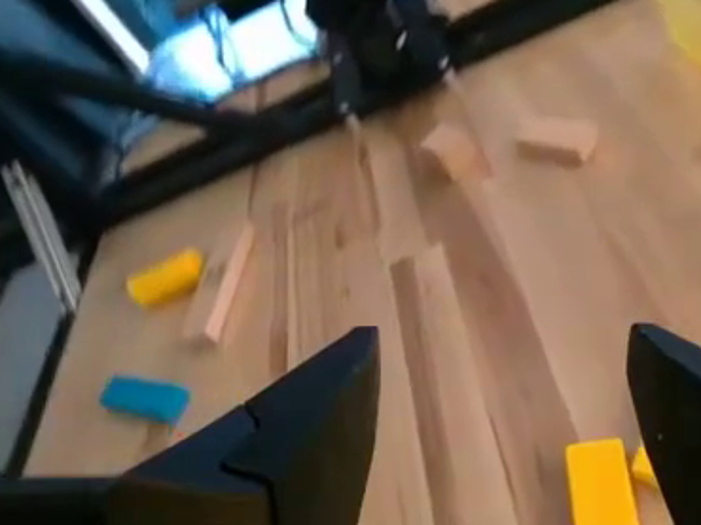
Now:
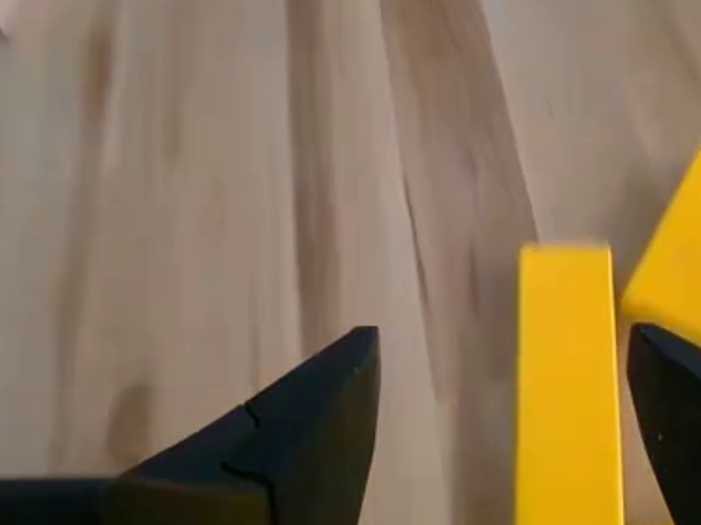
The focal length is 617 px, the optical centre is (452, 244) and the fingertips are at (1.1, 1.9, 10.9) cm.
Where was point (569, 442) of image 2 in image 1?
out of view
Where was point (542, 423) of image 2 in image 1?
out of view
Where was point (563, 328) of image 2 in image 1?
[598, 494]
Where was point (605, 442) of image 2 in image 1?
out of view
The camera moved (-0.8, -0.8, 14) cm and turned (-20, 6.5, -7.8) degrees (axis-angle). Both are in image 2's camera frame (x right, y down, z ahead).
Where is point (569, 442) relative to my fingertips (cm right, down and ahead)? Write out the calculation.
In image 1: out of view, so can't triangulate
Depth: about 17.1 cm
Right of the camera = (x - centre x) * depth / focal length = (569 - 452) * 17.1 / 617 = 3.2 cm
Down from the camera = (y - centre y) * depth / focal length = (442 - 244) * 17.1 / 617 = 5.5 cm
Offset = (right, down, depth) - fingertips = (3.2, 5.5, 17.1) - (1.1, 1.9, 10.9) = (2.1, 3.6, 6.2) cm
If I closed now, would that point be between the fingertips? no
